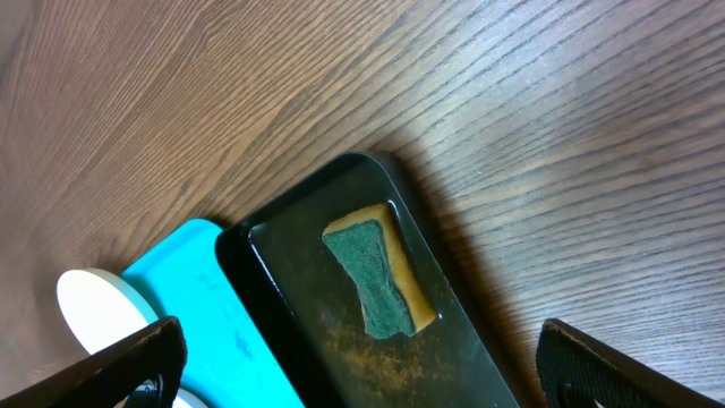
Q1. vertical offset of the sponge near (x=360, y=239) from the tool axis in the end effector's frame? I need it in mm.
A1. 58 mm down

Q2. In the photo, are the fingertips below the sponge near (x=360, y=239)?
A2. yes

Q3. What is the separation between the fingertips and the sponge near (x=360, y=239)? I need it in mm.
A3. 161 mm

